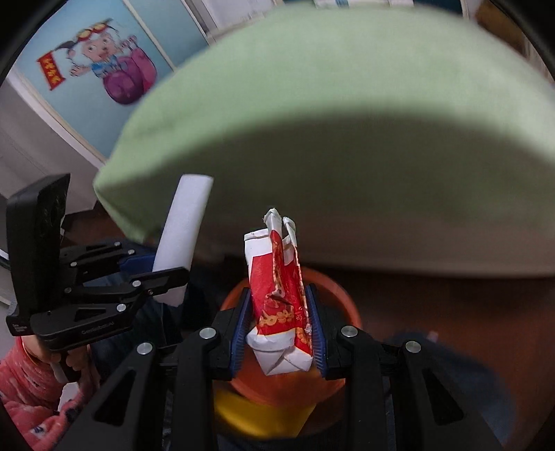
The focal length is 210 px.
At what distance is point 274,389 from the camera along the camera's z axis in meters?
0.309

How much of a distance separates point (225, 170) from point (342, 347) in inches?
8.66

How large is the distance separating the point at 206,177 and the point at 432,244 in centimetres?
38.8

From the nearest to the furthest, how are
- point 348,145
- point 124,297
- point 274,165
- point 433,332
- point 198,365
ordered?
1. point 198,365
2. point 124,297
3. point 348,145
4. point 274,165
5. point 433,332

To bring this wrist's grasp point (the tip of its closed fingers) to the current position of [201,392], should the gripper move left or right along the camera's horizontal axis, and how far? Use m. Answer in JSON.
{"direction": "left", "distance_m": 0.024}

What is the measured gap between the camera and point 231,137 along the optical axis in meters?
0.192

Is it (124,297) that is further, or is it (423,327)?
(423,327)

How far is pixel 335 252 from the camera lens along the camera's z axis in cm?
46.6

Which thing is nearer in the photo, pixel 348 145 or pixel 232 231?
pixel 348 145

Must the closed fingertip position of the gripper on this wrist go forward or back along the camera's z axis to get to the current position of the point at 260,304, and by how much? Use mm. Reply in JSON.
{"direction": "back", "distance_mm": 22}

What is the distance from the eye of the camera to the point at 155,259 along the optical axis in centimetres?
17.7

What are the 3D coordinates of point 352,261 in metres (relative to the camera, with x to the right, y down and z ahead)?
(0.179, 0.049, 0.499)

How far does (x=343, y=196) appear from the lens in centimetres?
23.8

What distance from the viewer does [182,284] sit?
168 mm

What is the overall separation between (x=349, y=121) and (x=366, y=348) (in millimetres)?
159

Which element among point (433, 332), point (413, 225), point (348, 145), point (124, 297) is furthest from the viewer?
point (433, 332)

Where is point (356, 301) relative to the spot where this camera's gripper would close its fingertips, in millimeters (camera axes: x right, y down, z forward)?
(206, 126, 409)

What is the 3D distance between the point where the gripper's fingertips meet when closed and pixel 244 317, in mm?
40

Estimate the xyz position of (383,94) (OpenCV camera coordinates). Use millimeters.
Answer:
(92, -129, 139)

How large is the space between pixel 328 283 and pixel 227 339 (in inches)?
10.71

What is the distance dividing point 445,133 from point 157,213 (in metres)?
0.466

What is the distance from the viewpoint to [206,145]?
0.207 metres

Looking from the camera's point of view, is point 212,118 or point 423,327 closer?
point 212,118

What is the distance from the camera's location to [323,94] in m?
0.161

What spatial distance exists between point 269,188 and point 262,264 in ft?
0.512

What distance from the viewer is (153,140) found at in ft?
0.905

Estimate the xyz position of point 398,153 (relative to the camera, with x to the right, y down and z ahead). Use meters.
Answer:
(0.105, -0.078, 0.157)
